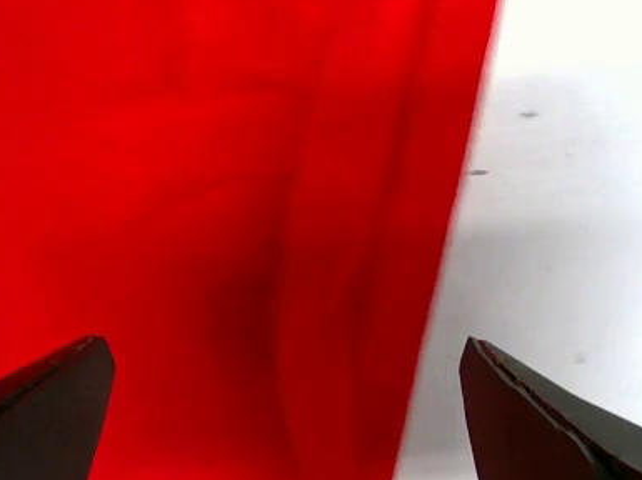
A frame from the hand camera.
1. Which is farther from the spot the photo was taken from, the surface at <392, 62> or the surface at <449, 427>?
The surface at <449, 427>.
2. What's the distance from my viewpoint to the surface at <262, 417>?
0.217 m.
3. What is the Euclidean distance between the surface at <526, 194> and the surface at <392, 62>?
0.056 m.
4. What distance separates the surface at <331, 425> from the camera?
0.218 m.
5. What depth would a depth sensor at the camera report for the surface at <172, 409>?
0.217 m.
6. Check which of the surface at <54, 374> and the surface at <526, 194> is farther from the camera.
The surface at <526, 194>.
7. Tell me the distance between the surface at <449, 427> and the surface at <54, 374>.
0.145 m.
